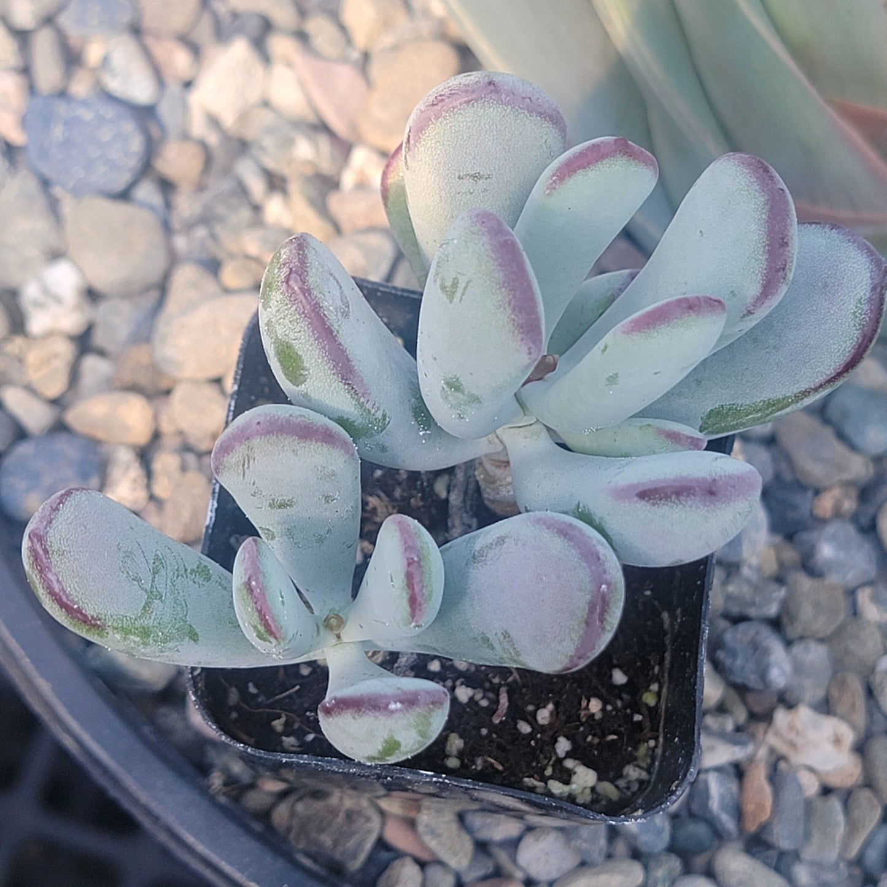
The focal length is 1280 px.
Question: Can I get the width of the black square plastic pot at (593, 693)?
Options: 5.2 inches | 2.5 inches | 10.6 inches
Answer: 2.5 inches

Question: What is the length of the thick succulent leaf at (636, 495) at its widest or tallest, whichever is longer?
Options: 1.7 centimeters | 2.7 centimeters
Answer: 2.7 centimeters

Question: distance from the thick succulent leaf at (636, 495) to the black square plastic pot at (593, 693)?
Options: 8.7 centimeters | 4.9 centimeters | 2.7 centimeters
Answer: 4.9 centimeters

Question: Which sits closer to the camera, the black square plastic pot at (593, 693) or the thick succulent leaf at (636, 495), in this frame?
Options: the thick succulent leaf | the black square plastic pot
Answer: the thick succulent leaf

